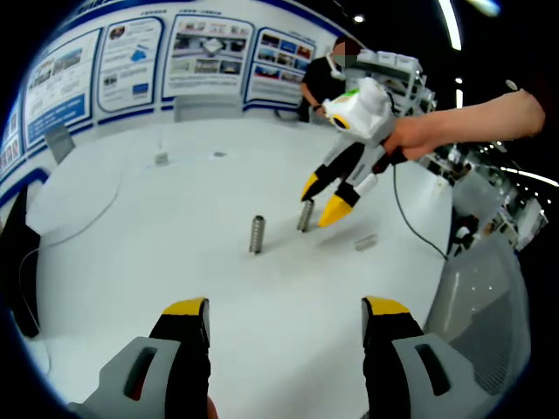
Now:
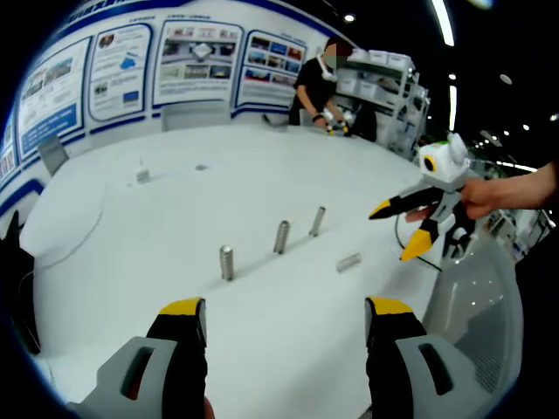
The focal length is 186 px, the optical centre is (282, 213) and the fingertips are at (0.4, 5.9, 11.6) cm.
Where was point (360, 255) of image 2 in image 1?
[376, 236]
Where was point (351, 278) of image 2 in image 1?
[368, 259]
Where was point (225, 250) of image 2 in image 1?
[259, 218]
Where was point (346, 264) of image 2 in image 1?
[363, 244]
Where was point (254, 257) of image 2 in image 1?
[279, 233]
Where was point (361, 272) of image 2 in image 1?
[376, 254]
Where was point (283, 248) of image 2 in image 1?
[306, 226]
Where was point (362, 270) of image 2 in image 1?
[378, 252]
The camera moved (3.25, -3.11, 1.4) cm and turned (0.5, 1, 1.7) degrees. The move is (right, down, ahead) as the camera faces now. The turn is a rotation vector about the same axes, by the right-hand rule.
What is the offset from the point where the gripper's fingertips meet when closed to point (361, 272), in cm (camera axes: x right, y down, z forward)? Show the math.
Same point in image 1: (376, 254)
Lens distortion: too large to triangulate
Depth ~ 27.2 cm
Right of the camera ~ 12.8 cm
Down from the camera ~ 9.6 cm
Offset = (right, down, depth) - fingertips = (12.8, 9.6, 27.2) - (0.4, 5.9, 11.6) = (12.4, 3.7, 15.6) cm
Between the fingers? no
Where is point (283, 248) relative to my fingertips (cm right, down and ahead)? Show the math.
Same point in image 1: (306, 226)
Lens distortion: small
Without the rotation = (306, 226) rotated by (-0.5, -1, -1.7) degrees = (303, 227)
Shift in y = 227 - 248 = -21 px
Pixels from centre = 227 - 213 = 14 px
Depth = (focal length * move down - pixels from centre * move ahead) / shift = (186 * (-3.11) - 14 * 1.4) / (-21) = (-578.46 - 19.6) / (-21) = -598.06 / (-21) = 28.5 cm
Right of the camera = (x - centre x) * depth / focal length = (283 - 282) * 28.5 / 186 = 0.2 cm
Down from the camera = (y - centre y) * depth / focal length = (248 - 213) * 28.5 / 186 = 5.4 cm
Offset = (right, down, depth) - fingertips = (0.2, 5.4, 28.5) - (0.4, 5.9, 11.6) = (-0.2, -0.5, 16.9) cm
Between the fingers? no
